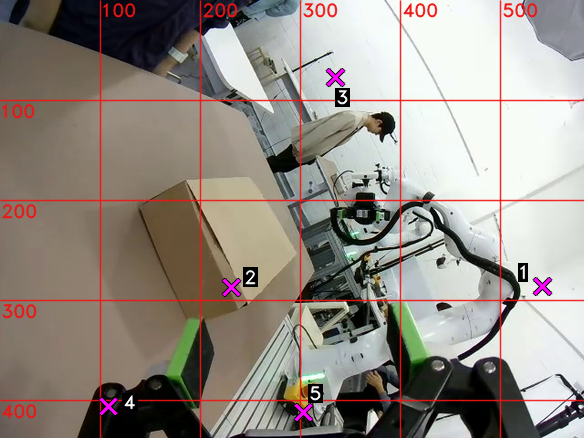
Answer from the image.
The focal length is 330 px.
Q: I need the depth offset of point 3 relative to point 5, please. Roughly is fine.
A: The gap is 306 centimetres.
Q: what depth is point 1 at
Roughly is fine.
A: Depth: 340 centimetres.
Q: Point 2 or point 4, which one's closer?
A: Point 4, it seems.
